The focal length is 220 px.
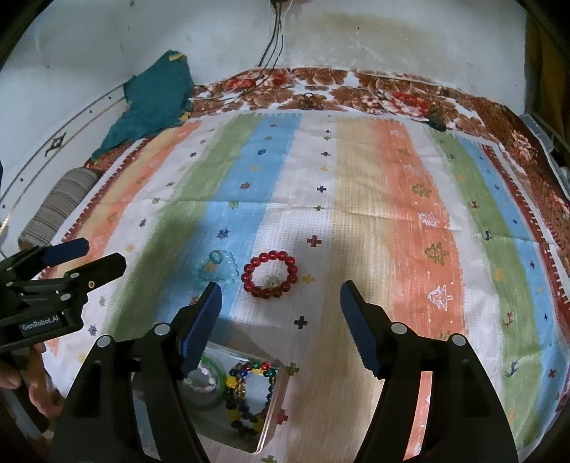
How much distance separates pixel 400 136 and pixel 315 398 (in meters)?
0.581

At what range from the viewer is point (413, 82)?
0.617m

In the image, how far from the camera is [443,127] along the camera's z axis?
0.498m

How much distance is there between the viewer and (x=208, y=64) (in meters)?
0.766

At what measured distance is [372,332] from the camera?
73mm

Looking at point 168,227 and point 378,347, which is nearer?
point 378,347

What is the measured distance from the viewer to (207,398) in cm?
18.4

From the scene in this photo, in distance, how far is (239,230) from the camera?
0.336m

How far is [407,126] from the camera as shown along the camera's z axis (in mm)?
505

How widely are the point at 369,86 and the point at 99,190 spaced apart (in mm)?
987

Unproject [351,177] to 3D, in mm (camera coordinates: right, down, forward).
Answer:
(123, -101, 383)

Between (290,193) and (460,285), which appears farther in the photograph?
(290,193)

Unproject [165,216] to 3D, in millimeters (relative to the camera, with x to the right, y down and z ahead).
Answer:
(-227, -30, 373)

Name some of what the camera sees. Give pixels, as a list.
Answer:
- green bangle (213, 398)
- multicoloured bead bracelet (249, 391)
- metal tray (265, 432)
- red bead bracelet (270, 273)
- pale blue bead bracelet (216, 268)

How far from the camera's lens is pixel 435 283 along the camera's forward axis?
24.3 cm

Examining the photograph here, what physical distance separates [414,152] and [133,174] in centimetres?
74.6

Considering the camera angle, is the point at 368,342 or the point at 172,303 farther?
the point at 172,303

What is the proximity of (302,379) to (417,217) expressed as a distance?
29.2 centimetres
